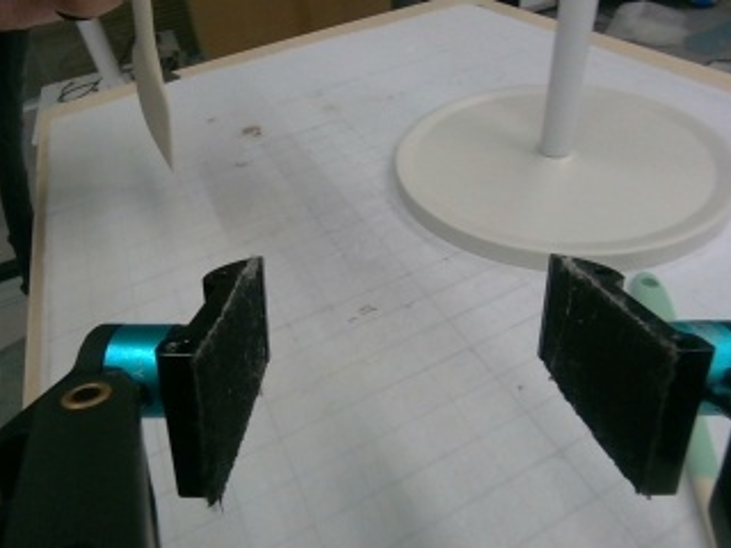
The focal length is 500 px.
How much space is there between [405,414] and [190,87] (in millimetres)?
450

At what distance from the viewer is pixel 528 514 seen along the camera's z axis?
173mm

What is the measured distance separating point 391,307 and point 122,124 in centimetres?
36.6

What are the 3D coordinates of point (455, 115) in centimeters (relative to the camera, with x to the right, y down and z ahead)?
(6.8, -12.1, 37.9)

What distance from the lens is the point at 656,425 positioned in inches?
2.79

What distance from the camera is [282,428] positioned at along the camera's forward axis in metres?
0.209

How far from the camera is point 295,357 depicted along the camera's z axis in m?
0.236

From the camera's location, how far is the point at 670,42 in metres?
2.043

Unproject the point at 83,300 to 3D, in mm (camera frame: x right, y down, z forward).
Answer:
(-165, 15, 284)

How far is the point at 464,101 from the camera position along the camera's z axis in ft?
1.285

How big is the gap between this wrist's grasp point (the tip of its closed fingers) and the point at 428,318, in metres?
0.135

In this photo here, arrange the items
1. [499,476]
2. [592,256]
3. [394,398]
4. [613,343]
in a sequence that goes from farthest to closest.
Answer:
[592,256], [394,398], [499,476], [613,343]

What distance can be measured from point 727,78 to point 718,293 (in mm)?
265

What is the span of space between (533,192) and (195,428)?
0.265 m

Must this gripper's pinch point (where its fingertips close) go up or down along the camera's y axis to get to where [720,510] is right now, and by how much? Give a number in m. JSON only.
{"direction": "down", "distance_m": 0.023}

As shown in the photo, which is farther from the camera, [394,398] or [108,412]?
[394,398]

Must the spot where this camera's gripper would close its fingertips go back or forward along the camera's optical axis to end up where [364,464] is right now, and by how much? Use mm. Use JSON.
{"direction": "forward", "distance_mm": 81}

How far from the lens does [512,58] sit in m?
0.479

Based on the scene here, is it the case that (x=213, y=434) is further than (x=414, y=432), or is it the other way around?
(x=414, y=432)

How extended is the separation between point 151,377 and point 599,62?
1.621 ft

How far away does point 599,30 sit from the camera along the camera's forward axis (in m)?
2.201

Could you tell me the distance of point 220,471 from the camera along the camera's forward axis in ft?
0.251

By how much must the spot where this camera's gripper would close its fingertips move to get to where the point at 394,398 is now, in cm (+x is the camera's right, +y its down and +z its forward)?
(0.6, 4.5, 10.1)

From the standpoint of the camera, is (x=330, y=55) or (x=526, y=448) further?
(x=330, y=55)

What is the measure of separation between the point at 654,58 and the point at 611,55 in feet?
0.117

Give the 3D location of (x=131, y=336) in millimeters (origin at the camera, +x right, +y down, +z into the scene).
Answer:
(-37, 10, 77)

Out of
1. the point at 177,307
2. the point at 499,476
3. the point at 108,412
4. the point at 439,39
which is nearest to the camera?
the point at 108,412
